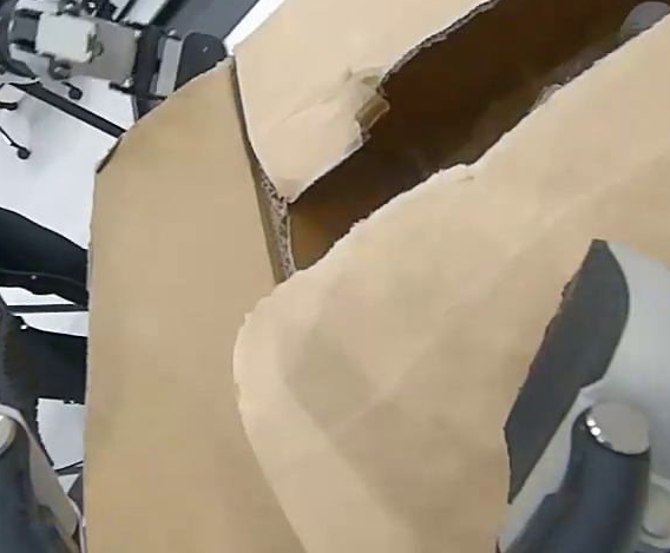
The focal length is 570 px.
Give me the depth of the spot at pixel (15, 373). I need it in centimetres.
around 9 cm
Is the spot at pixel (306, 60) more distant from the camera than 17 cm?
yes
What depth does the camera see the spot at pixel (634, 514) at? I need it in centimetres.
around 7 cm
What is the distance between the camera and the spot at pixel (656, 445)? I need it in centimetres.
around 8 cm
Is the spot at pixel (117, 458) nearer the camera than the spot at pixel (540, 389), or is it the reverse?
the spot at pixel (540, 389)
